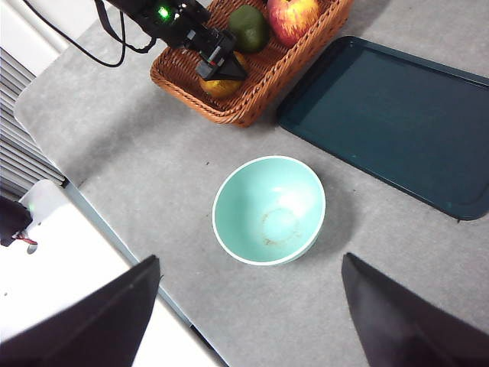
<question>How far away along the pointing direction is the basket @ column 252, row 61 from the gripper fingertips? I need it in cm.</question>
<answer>Still 44.2 cm.</answer>
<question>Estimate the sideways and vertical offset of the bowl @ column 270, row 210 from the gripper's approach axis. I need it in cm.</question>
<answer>Go 2.3 cm right and 10.7 cm down.</answer>
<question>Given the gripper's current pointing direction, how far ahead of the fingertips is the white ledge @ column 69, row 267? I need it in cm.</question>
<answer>28.9 cm along the approach axis.</answer>
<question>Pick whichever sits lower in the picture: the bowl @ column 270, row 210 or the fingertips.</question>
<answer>The fingertips are lower in the picture.</answer>
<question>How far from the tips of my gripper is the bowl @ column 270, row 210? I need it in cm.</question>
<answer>28.5 cm from the fingertips.</answer>
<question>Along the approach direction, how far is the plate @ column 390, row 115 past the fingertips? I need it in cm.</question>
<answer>Roughly 30.5 cm ahead of the tips.</answer>
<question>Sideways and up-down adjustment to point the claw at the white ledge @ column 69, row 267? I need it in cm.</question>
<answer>Go 24.5 cm left and 20.4 cm down.</answer>
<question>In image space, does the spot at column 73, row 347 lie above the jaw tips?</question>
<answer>No.</answer>
